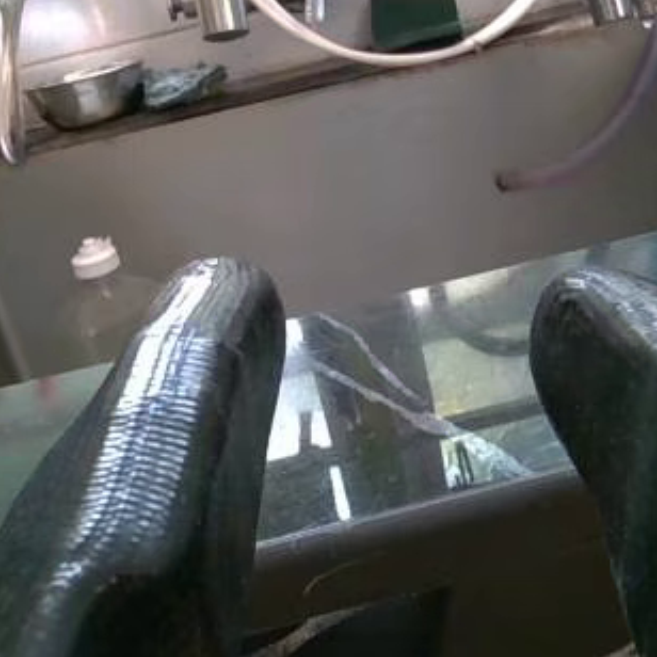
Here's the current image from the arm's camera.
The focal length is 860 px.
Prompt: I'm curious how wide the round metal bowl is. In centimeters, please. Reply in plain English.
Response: 3.5 cm

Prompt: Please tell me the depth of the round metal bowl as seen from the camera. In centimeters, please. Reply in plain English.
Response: Depth: 57.1 cm.

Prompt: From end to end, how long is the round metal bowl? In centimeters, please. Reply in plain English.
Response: About 7.1 cm, I think.

